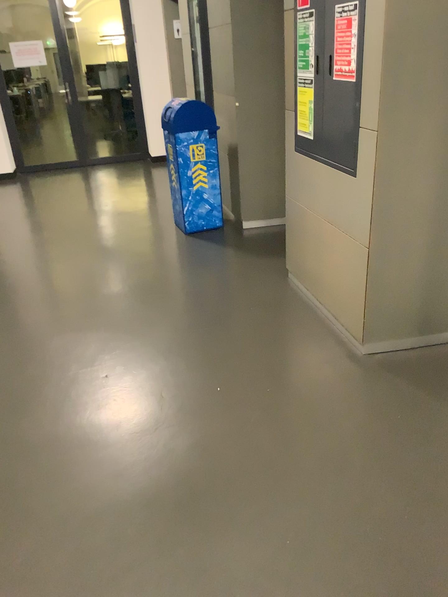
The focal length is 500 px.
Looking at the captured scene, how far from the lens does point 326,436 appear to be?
1.99m

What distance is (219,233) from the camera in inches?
170

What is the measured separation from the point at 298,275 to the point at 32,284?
1.90 meters

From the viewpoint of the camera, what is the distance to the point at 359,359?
96.9 inches

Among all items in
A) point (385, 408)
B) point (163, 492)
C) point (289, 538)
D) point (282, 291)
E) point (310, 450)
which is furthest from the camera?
point (282, 291)

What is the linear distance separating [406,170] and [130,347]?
1.64 meters

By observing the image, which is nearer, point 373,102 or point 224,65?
point 373,102

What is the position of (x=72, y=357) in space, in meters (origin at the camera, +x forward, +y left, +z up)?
(2.65, 0.81, -0.35)

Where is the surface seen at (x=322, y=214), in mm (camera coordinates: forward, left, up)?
(2650, -530, 415)

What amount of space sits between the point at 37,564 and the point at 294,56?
259cm

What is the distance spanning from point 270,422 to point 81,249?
8.74 ft

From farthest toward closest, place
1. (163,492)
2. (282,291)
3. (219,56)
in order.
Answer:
(219,56)
(282,291)
(163,492)

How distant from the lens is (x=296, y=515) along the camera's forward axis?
167 cm

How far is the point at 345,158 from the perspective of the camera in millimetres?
2311

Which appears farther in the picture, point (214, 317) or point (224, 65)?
point (224, 65)

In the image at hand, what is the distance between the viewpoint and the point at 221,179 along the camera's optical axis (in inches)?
180

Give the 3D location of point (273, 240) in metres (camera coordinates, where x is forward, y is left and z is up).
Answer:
(4.12, -0.42, 0.43)

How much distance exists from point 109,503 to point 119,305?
158cm

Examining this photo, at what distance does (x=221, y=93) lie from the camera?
4.07 meters

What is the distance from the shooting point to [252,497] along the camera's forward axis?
5.75 ft

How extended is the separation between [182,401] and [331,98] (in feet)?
5.20

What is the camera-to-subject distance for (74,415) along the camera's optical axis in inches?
87.2

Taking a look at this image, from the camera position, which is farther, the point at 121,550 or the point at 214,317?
the point at 214,317
